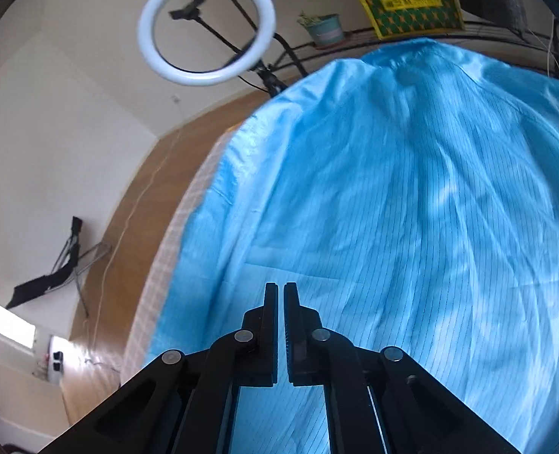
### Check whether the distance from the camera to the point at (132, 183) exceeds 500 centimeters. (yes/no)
no

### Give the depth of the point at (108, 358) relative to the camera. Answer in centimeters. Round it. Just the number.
89

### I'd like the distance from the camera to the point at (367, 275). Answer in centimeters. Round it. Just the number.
19

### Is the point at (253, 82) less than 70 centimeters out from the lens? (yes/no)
no

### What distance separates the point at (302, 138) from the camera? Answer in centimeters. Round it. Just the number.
34

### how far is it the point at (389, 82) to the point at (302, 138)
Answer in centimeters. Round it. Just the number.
16

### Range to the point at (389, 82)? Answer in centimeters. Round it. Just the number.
25

